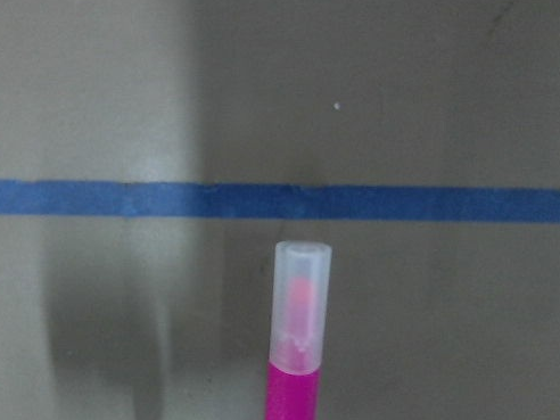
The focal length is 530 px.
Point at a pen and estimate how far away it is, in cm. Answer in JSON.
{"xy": [302, 261], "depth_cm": 15.1}
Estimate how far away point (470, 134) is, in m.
0.15
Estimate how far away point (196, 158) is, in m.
0.15
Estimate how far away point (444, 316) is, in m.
0.16
